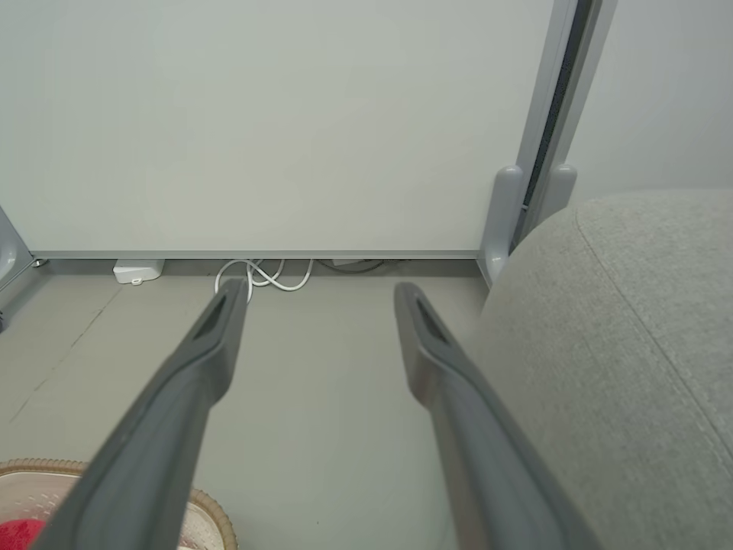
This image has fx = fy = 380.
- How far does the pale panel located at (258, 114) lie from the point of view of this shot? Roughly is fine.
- ~55 cm
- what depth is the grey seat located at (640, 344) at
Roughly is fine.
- ~22 cm
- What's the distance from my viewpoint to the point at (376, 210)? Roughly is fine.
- ~65 cm
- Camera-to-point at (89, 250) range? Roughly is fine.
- ~71 cm
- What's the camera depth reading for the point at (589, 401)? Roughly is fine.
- ~22 cm
